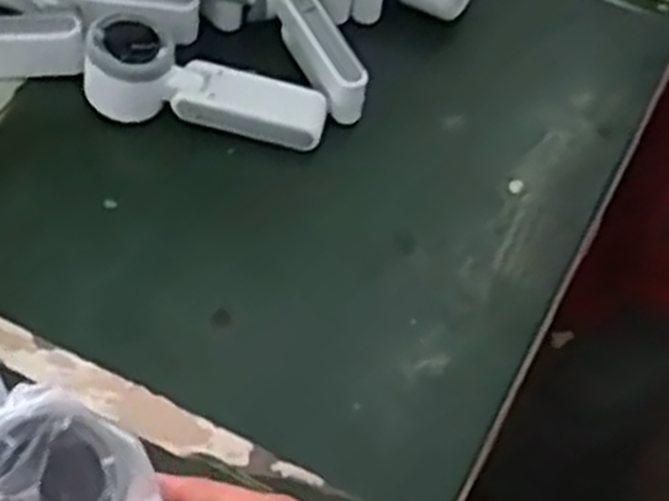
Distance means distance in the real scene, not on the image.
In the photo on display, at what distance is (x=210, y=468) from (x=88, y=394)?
0.282 feet

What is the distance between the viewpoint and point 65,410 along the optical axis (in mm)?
376

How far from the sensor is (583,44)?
0.788 metres

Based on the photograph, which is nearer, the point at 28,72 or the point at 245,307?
the point at 245,307

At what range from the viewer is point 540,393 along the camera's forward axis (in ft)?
5.179

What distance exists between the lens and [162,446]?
54.2 centimetres

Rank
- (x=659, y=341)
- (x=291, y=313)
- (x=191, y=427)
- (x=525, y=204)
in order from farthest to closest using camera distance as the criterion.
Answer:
(x=659, y=341)
(x=525, y=204)
(x=291, y=313)
(x=191, y=427)

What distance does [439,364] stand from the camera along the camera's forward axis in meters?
0.586

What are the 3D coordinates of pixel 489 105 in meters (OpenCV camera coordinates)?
(0.115, -0.107, 0.747)

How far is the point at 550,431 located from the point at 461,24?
3.134 ft

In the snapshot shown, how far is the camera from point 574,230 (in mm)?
665

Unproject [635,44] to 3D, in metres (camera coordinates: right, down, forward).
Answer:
(0.238, -0.162, 0.803)

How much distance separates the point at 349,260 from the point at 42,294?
193 mm

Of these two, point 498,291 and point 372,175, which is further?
point 372,175

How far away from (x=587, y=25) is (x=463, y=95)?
0.135 metres

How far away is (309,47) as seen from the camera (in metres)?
0.710

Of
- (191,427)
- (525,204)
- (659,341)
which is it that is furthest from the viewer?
(659,341)

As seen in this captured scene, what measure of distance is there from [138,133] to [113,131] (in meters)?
0.017

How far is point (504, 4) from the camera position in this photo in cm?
80.3

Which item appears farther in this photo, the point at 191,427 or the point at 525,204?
the point at 525,204

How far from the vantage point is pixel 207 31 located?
771 mm

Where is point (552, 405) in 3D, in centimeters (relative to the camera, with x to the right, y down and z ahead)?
(35.0, 25.0, 157.5)

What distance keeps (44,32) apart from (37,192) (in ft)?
0.397
